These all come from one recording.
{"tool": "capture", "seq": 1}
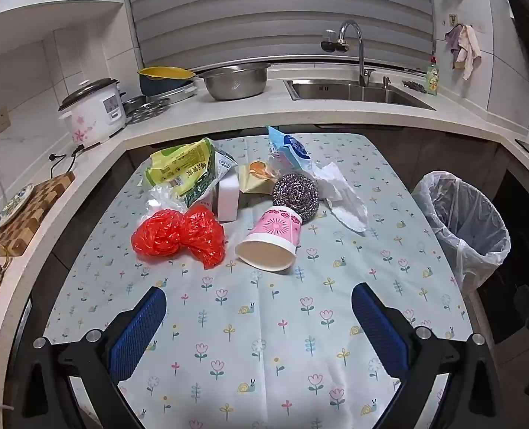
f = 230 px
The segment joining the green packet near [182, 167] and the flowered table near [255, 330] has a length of 35.3 cm.
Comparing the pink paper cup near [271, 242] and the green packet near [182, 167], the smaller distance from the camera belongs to the pink paper cup.
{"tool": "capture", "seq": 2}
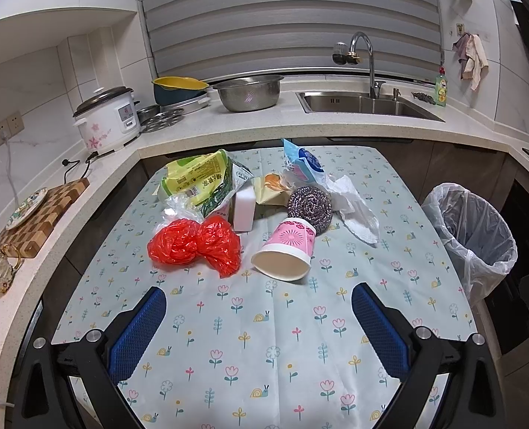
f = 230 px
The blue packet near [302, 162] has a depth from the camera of 36.6 cm.
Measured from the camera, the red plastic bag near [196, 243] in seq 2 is 32.5 cm away.
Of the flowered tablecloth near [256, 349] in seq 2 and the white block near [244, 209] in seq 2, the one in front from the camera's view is the flowered tablecloth.
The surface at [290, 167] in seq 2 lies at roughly 38.5 cm from the camera.
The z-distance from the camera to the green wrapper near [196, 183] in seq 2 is 47.1 cm.
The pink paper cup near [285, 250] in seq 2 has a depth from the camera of 28.1 cm.
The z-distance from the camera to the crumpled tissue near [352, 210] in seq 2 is 36.7 cm.
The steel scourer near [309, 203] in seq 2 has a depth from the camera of 35.2 cm.
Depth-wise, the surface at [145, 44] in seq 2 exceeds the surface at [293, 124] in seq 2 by 23.7 cm.
